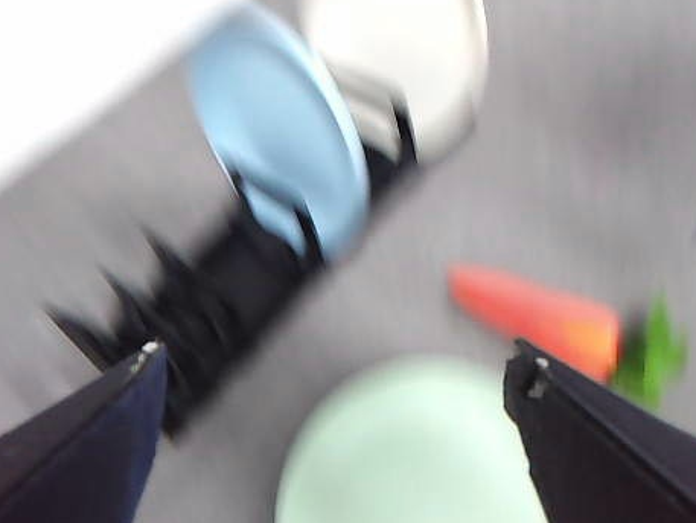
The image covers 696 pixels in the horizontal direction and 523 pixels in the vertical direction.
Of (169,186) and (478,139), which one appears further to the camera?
(169,186)

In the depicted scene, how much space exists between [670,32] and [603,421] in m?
0.678

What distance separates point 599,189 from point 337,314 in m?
0.246

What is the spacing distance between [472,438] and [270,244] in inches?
9.37

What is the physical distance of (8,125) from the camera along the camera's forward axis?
0.760 meters

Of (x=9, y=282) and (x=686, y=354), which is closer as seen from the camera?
(x=686, y=354)

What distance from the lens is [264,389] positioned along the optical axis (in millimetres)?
557

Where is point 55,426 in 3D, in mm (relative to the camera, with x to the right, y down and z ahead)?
(-40, 23, 97)

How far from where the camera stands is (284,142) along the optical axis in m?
0.579

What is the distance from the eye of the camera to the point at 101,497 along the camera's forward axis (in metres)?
0.104

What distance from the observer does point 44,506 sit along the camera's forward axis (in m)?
0.089

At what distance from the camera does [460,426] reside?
0.498 m

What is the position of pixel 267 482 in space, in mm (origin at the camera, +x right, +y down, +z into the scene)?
(-59, 161, 514)

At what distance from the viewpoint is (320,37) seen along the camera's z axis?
0.658 meters

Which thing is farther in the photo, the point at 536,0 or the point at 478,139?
the point at 536,0

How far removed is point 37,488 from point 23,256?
2.222 feet

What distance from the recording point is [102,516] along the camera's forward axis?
105 millimetres

